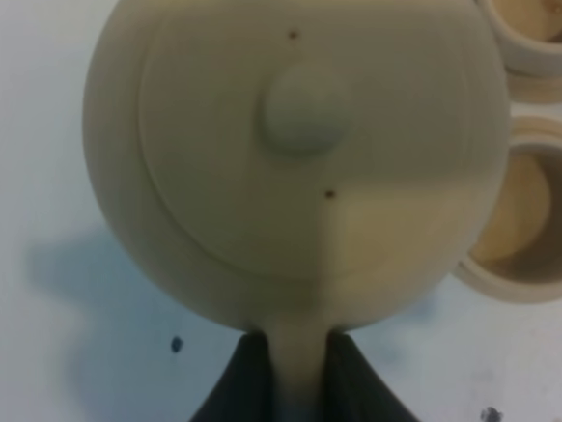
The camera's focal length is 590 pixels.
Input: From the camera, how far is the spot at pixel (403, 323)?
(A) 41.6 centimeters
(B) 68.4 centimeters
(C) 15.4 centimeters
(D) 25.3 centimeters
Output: D
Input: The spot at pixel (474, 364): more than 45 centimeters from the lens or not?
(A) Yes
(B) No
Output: B
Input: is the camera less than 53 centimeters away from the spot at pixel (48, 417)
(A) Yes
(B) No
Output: A
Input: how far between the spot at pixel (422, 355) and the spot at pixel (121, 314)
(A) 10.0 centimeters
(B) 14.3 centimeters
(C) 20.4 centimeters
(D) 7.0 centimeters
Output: B
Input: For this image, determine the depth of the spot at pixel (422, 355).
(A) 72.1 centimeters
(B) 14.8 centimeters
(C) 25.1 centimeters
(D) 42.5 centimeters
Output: C
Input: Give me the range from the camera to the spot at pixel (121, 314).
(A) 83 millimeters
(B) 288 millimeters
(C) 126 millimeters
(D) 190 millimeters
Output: B
